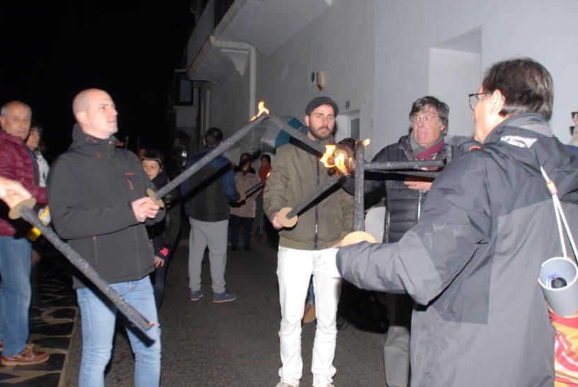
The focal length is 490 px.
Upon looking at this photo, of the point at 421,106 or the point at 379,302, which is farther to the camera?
the point at 379,302

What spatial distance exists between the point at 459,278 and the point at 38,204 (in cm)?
288

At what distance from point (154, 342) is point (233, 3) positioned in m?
12.0

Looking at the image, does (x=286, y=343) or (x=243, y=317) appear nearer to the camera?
(x=286, y=343)

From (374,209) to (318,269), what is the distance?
1.30 metres

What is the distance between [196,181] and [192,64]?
49.2ft

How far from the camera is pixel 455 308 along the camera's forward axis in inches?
70.8

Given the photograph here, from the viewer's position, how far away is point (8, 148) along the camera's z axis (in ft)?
13.2

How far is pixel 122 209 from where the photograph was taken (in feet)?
9.15

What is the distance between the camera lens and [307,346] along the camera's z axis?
5142 mm

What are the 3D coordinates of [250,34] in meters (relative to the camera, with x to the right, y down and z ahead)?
(-1.11, -4.63, 14.51)

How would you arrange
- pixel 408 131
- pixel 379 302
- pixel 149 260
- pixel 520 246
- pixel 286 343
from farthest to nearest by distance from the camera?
pixel 408 131
pixel 379 302
pixel 286 343
pixel 149 260
pixel 520 246

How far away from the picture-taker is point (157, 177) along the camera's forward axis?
16.7ft

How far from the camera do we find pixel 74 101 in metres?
3.01

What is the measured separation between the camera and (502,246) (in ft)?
5.67

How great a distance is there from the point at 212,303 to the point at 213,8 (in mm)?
14111

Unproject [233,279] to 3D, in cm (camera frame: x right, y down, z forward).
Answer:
(-92, 143, 820)

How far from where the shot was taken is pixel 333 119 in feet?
12.3

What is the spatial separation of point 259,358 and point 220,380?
0.60 m

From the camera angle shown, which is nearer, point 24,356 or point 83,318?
point 83,318

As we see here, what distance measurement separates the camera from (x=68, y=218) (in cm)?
269

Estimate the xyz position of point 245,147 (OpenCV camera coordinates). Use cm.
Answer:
(-145, -155, 1661)

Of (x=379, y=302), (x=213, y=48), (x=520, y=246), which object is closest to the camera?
(x=520, y=246)
